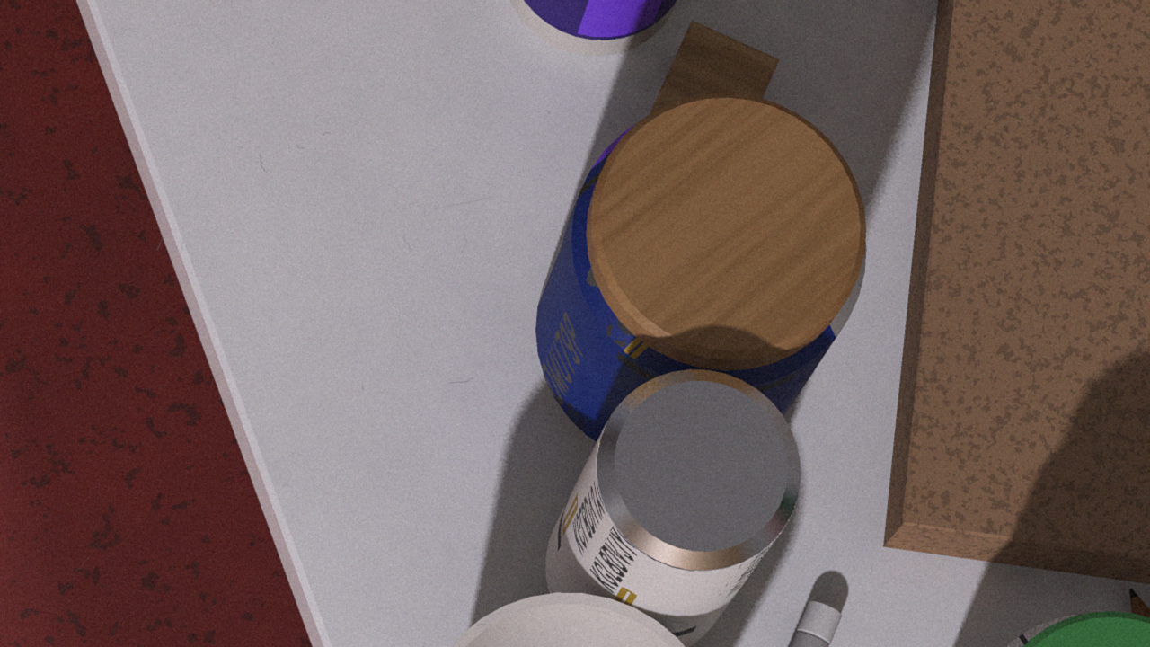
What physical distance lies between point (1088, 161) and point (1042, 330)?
0.174 ft

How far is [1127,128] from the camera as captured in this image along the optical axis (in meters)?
1.279

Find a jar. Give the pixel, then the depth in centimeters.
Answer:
(703, 257), 116.2 centimeters

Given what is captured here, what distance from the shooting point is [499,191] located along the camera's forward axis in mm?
1286

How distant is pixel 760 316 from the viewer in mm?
1160

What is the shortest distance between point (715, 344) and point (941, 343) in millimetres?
120

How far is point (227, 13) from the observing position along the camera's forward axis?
129.1 cm

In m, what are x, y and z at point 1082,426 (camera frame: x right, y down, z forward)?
(0.144, 0.029, 1.255)

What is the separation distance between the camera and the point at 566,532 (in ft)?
3.940

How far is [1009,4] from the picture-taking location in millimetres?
1285

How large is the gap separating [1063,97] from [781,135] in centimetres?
13.8

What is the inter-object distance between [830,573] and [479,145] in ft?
0.529

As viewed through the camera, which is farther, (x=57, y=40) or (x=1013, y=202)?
(x=57, y=40)

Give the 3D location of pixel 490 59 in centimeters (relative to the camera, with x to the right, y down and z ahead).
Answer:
(-2.5, -7.7, 129.6)

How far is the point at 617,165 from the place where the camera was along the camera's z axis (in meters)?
1.166

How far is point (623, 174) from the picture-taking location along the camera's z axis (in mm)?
1166

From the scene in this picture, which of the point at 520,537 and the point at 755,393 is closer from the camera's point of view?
the point at 755,393
